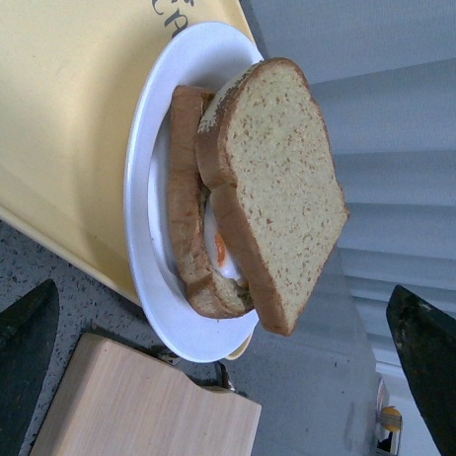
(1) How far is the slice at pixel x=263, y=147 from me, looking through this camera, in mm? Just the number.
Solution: 197
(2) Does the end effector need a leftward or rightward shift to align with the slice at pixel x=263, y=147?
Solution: right
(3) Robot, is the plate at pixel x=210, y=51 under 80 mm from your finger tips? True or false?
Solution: False
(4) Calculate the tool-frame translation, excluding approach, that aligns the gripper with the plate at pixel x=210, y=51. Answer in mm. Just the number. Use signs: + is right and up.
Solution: 4, 41
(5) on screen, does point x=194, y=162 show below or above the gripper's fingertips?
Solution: Above
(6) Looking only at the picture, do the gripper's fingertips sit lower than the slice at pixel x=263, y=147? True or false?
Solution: True
